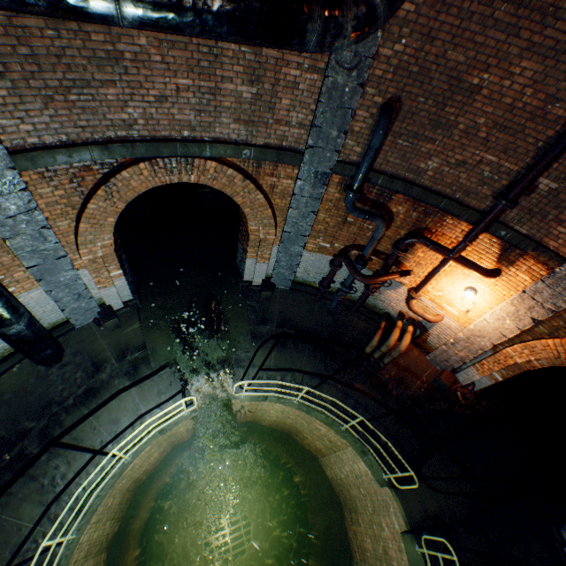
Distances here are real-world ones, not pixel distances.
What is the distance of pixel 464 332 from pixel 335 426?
4250 millimetres

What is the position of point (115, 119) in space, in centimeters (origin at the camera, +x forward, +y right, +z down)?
(458, -271, -264)

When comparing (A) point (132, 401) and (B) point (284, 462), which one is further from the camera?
(B) point (284, 462)

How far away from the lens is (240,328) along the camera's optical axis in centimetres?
868

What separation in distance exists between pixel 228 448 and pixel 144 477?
664 centimetres

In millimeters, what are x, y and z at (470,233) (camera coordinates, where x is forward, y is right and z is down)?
(5809, 3839, -1007)

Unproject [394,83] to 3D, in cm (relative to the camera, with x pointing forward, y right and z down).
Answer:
(479, 189, -337)

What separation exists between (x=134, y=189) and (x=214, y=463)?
603 inches

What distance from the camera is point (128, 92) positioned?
4387mm

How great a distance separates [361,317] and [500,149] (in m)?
5.65

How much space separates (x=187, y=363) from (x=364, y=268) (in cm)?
556

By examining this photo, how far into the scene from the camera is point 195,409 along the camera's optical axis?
720 centimetres

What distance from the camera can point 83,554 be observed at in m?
6.96

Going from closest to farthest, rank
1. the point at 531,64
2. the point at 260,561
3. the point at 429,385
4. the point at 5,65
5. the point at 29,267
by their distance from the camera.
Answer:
the point at 5,65
the point at 531,64
the point at 29,267
the point at 429,385
the point at 260,561

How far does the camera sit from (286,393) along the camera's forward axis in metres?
7.73

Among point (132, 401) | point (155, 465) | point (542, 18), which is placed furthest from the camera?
point (155, 465)

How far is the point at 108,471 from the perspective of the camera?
6027 mm

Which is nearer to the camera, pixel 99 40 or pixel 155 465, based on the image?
pixel 99 40

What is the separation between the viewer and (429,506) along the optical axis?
709 cm

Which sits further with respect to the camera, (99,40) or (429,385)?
(429,385)

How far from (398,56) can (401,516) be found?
33.3ft

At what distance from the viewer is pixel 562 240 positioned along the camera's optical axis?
5266 millimetres

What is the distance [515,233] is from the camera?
5586 mm
